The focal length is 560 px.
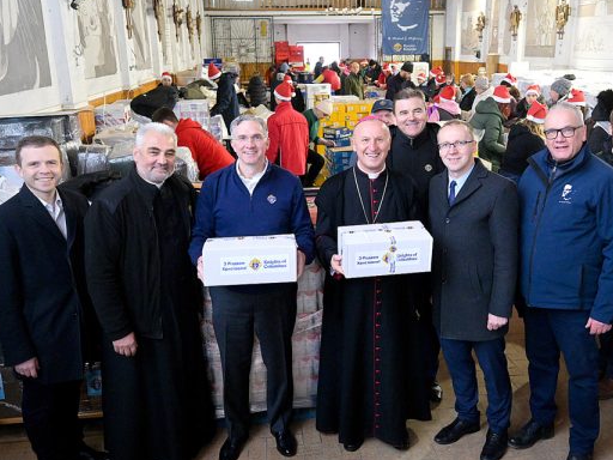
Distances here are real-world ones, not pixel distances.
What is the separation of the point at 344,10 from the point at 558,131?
21.3m

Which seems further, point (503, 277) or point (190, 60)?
point (190, 60)

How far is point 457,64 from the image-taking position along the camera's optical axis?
23622 mm

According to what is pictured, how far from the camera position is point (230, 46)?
82.1 feet

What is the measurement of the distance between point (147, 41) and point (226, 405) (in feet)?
35.2

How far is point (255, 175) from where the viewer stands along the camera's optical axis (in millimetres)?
2889

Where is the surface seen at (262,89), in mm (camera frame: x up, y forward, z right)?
(2770, 10977, -858)

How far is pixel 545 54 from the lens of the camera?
15.7m

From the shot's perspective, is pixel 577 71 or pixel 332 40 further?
pixel 332 40

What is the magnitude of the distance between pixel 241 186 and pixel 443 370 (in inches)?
86.0

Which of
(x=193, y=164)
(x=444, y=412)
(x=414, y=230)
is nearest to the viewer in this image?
(x=414, y=230)

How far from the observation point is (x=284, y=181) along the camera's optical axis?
115 inches

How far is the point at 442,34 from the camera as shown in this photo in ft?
82.4

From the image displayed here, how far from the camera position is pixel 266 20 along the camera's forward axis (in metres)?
24.4

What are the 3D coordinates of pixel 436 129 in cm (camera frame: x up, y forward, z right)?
(63, 347, 82)

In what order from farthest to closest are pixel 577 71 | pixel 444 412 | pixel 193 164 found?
1. pixel 577 71
2. pixel 193 164
3. pixel 444 412

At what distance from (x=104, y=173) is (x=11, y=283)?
924 millimetres

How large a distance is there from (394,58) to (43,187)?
73.3 feet

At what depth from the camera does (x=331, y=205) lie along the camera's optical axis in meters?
2.94

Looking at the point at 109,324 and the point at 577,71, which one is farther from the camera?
the point at 577,71

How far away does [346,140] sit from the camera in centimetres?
635

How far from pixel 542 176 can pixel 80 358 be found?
245 centimetres

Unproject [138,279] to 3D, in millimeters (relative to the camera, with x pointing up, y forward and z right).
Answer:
(-242, 2735, -818)
